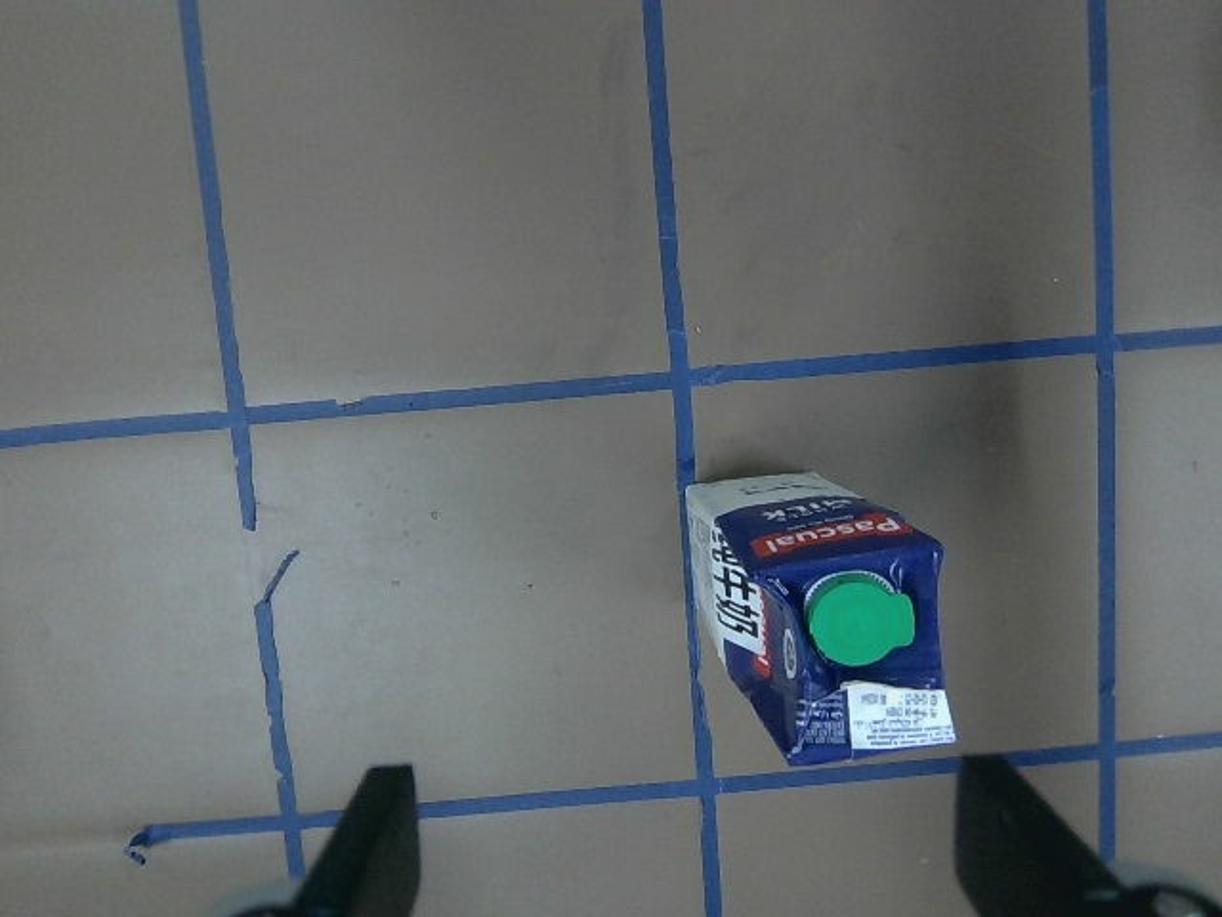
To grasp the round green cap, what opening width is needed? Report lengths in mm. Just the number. 36
